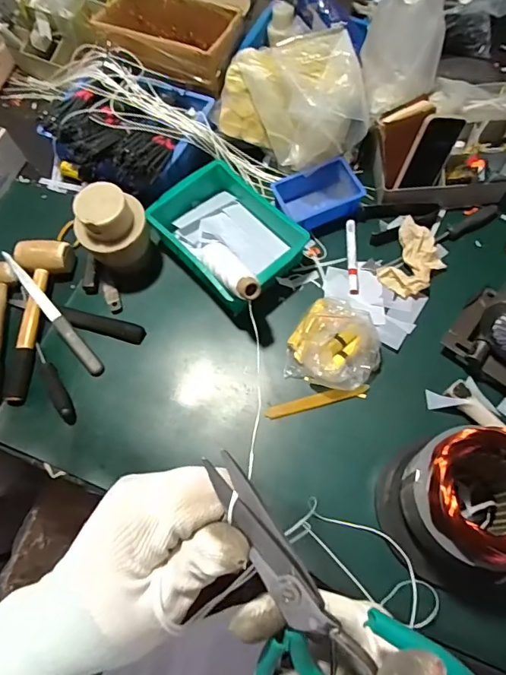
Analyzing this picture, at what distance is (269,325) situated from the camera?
2.503ft

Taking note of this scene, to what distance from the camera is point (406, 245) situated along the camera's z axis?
777 millimetres

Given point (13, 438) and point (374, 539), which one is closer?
point (374, 539)

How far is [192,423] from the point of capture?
706 mm

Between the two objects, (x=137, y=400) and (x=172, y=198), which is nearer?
(x=137, y=400)

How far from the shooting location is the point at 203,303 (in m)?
0.80

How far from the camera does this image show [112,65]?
0.87 m

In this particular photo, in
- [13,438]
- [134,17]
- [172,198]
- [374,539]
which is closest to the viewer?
[374,539]

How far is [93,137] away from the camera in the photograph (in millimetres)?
794

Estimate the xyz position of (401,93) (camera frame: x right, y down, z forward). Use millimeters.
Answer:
(241, -396, 728)

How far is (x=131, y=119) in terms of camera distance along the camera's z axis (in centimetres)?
82.6

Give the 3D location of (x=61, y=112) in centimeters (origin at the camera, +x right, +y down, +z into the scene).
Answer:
(-36.7, -42.9, 85.7)

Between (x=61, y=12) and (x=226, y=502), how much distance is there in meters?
1.10

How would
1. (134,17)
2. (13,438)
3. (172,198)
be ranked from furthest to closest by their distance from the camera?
(134,17) → (172,198) → (13,438)

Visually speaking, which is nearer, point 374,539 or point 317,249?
point 374,539

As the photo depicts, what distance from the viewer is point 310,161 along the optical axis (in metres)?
0.80

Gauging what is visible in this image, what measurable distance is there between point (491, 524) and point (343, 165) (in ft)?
2.05

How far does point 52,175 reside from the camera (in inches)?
36.40

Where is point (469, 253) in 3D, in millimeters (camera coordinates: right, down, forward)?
(379, -147, 784)

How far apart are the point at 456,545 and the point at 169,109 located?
2.670 ft

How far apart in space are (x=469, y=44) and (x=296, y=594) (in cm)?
114.2

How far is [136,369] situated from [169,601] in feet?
1.89

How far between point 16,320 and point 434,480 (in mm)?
715
